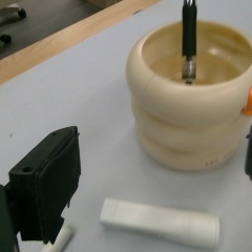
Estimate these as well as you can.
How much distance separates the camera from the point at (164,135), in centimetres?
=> 17.1
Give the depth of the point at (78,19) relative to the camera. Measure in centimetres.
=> 168.7
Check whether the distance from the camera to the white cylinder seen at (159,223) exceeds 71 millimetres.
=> Yes.
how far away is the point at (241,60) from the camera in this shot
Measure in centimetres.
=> 16.8
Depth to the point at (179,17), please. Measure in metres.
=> 0.377
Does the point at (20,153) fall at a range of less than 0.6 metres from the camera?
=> Yes.
